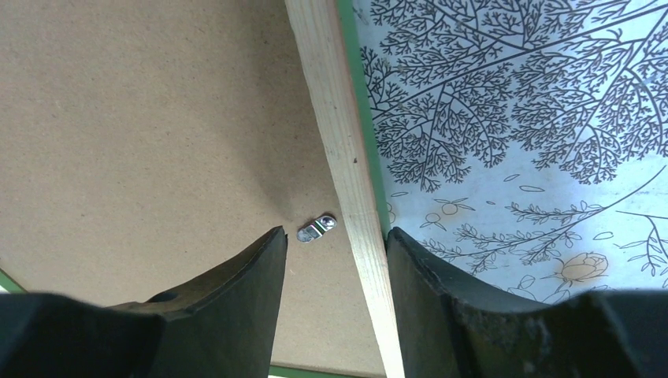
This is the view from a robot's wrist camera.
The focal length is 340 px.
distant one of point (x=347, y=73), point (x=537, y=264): point (x=537, y=264)
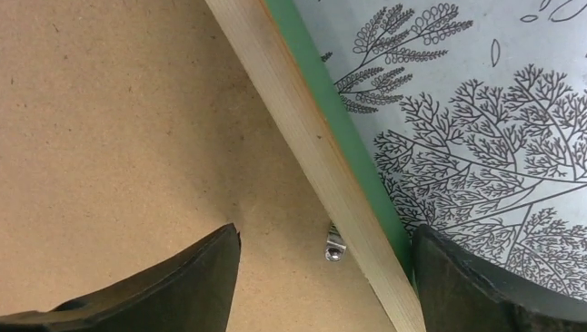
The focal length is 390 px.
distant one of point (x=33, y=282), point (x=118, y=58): point (x=33, y=282)
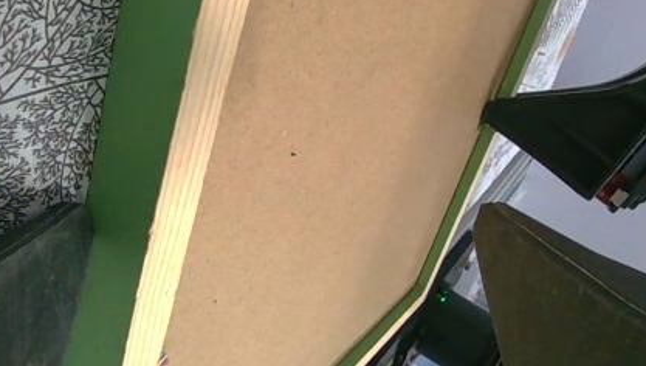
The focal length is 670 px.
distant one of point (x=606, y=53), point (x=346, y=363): point (x=606, y=53)
